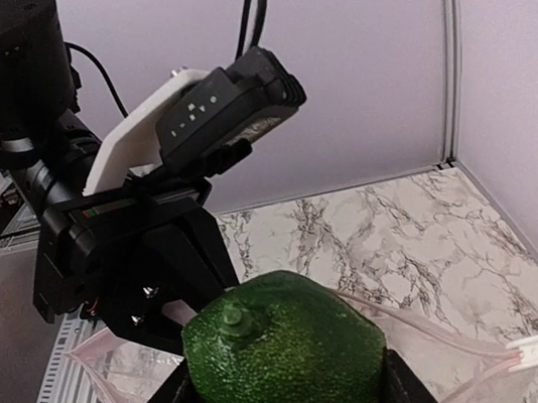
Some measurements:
Q1. Teleop check — nudging the hand 9 centimetres forward, would it still be short of the bag at (453, 375)? True or false?
A1. True

Q2. Could you work out how far sideways the hand has to go to line up with the bag at (453, 375)? Measure in cm.
A2. Right: 21.8 centimetres

Q3. on the wrist cam picture how far up or down is the bag at (453, 375) from where the fingers aim
Measure in cm.
A3. Down: 26.7 centimetres

